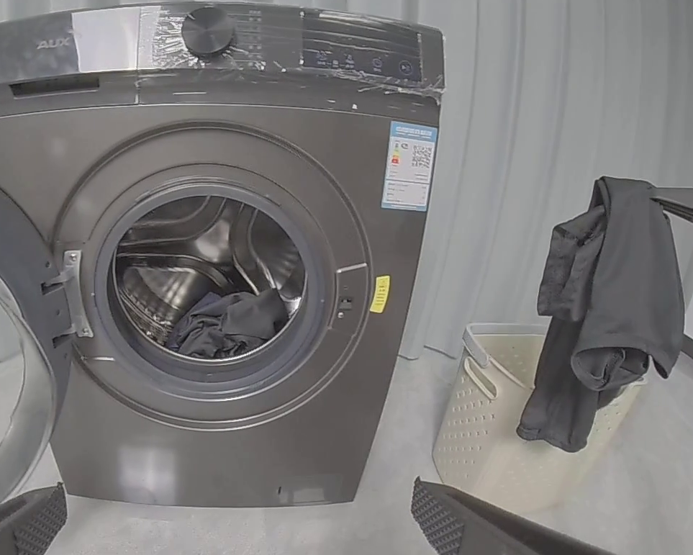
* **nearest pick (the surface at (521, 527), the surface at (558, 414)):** The surface at (521, 527)
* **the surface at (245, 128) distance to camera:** 42.3cm
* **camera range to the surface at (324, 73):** 41.5cm
